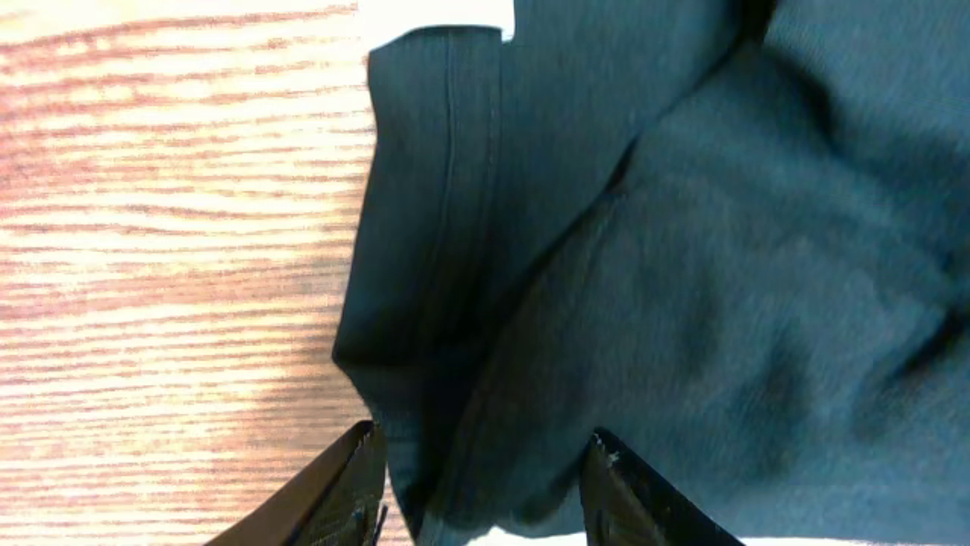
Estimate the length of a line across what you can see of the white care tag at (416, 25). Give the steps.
Actual span ≈ 3.5 cm
Edges: (362, 25), (514, 25)
Span in pixels = 514 − 362 = 152 px
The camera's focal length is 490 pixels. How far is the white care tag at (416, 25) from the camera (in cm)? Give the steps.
Depth = focal length × actual span ÷ span in pixels = 490 × 3.5 ÷ 152 = 11.3 cm
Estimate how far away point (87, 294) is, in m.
0.126
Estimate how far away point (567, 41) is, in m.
0.112
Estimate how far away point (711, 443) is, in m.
0.121
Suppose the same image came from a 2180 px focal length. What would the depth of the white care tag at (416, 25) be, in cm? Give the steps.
Depth = focal length × actual span ÷ span in pixels = 2180 × 3.5 ÷ 152 = 50.2 cm
